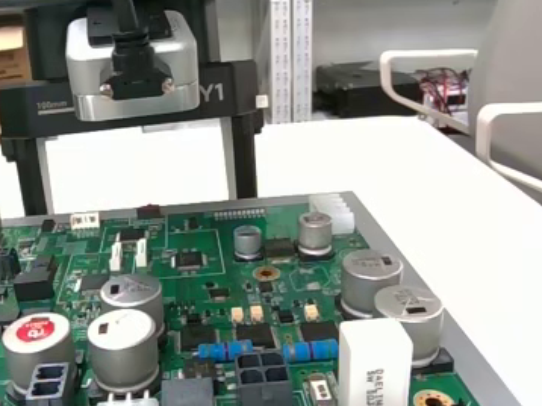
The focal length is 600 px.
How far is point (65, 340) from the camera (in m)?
0.158
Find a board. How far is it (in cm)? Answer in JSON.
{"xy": [291, 285], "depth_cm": 20.0}
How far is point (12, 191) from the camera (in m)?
0.694
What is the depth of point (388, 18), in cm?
258.9
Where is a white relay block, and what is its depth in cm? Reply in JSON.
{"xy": [374, 367], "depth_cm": 13.4}
